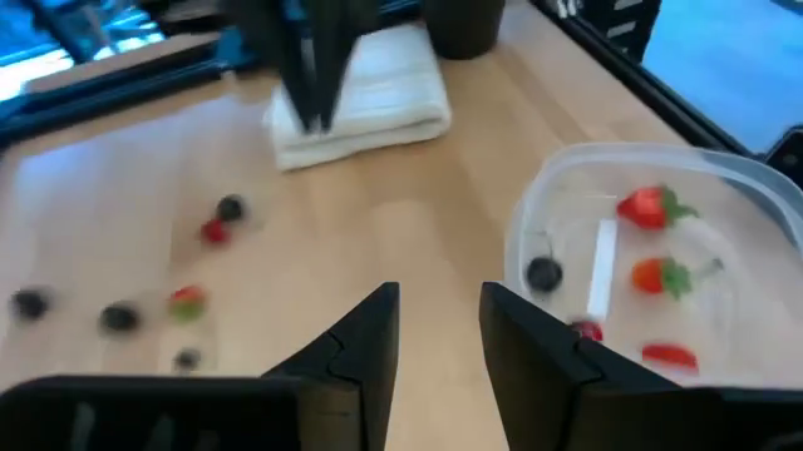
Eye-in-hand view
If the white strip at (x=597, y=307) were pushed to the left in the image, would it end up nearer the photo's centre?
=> Yes.
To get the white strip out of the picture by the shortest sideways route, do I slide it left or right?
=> Right.
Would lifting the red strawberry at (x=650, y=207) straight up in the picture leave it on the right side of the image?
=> Yes.
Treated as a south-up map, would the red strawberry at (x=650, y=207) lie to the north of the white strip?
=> No.
